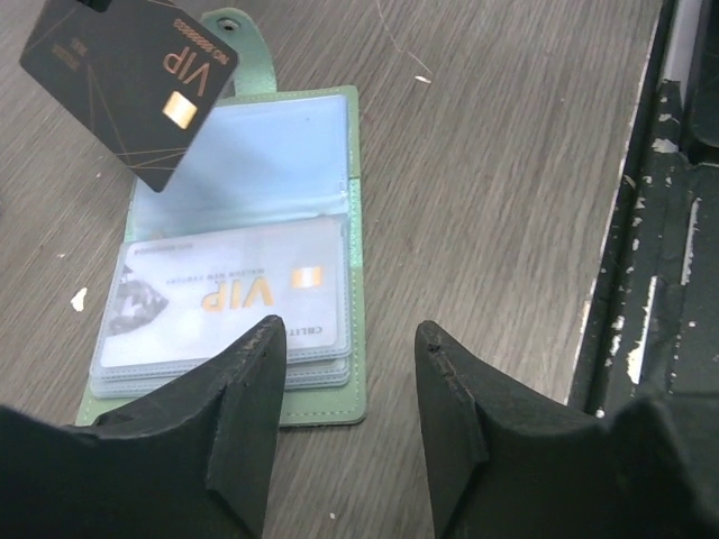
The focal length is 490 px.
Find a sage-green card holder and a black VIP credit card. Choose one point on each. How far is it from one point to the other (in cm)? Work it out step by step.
Sage-green card holder: pixel (267, 173), depth ≈ 21.1 cm
Black VIP credit card: pixel (135, 67), depth ≈ 16.1 cm
Offset in the image plane ≈ 4.3 cm
Depth offset = 21.1 − 16.1 = 5.0 cm
Distance = √(offset in the image plane² + depth offset²) = √(4.3² + 5.0²) = 6.6 cm
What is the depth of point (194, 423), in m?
0.070
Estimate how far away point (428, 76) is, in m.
0.235
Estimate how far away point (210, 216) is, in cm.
20.5
